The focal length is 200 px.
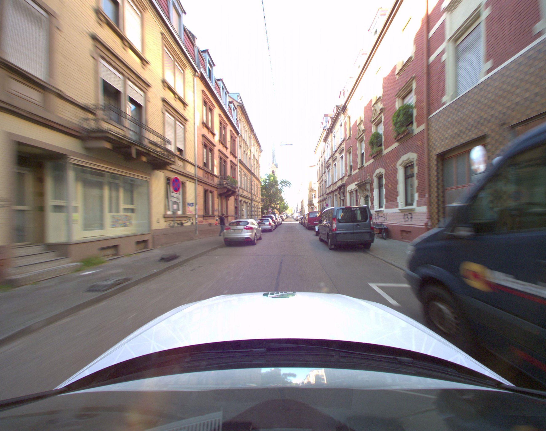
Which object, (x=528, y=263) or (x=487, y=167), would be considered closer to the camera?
(x=528, y=263)

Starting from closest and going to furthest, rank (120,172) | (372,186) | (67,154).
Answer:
(67,154) < (120,172) < (372,186)

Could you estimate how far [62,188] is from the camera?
6377 millimetres

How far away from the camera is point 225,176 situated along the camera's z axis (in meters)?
20.4

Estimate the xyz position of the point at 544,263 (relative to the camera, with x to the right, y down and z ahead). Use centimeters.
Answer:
(180, 33, 138)

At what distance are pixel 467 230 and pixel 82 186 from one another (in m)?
9.80

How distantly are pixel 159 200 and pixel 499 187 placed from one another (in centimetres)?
1105

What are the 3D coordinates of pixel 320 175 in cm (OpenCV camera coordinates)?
(805, -704, 3759)

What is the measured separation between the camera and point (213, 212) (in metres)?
16.9

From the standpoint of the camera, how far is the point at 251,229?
11.0m

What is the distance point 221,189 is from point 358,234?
1278cm

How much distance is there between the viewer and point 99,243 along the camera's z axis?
6691 millimetres

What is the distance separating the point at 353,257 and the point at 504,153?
20.5 ft

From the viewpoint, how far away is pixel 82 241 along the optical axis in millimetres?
6122

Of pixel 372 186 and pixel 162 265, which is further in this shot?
pixel 372 186

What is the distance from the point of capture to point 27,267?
4873 millimetres

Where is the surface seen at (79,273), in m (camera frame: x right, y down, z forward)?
(-5.41, 1.60, 5.62)

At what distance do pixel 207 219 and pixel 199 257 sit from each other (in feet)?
25.5

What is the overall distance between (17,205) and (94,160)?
241 cm

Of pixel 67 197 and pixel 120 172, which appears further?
pixel 120 172

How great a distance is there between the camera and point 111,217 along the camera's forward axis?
796cm

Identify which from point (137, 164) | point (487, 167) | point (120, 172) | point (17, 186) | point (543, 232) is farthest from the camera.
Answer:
point (137, 164)

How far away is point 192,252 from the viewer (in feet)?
24.4
